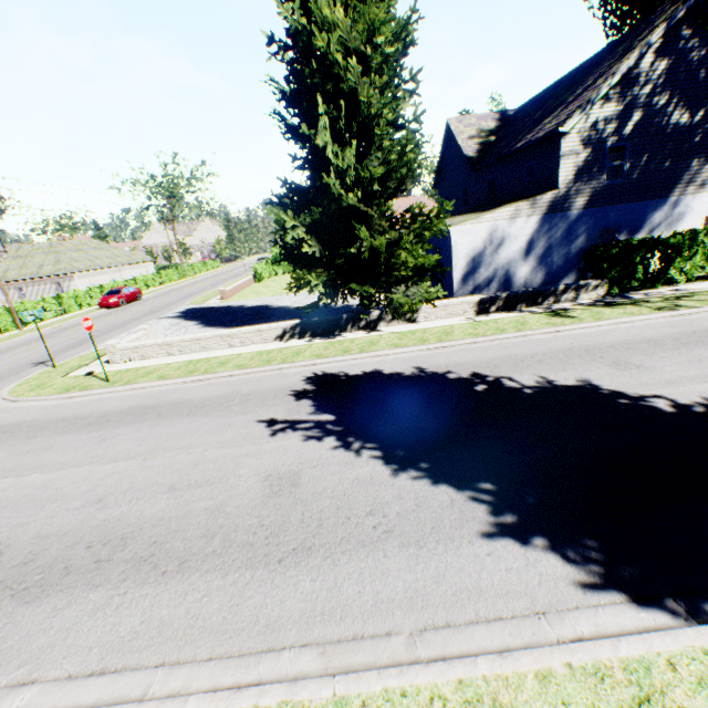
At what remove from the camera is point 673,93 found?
15.2 m

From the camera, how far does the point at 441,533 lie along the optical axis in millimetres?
4750

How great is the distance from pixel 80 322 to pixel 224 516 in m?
29.2

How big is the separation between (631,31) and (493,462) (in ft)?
75.9

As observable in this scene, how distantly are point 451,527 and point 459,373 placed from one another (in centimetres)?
523

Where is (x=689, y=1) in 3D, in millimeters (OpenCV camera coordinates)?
(13182, -13833, 13898)

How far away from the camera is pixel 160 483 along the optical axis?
21.6ft

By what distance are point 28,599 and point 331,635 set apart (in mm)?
4112

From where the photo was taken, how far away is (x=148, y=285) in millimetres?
45500

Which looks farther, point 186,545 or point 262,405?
point 262,405

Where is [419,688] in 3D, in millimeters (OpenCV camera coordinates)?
(580, 2947, 3117)

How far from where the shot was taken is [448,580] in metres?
4.13

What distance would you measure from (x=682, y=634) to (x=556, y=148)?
18.5 m

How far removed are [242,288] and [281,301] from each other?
10468mm

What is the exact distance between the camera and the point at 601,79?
15.3 meters

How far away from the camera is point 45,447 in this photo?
336 inches

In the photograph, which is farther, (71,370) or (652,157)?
(652,157)

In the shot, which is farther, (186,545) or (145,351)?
(145,351)

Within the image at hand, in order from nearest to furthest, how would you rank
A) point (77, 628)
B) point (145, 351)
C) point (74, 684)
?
point (74, 684)
point (77, 628)
point (145, 351)

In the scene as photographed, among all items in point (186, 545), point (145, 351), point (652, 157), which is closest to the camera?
point (186, 545)

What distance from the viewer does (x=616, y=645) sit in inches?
127

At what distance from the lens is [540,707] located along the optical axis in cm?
290

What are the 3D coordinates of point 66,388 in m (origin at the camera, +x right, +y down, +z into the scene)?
(-9.88, 1.20, 12.18)
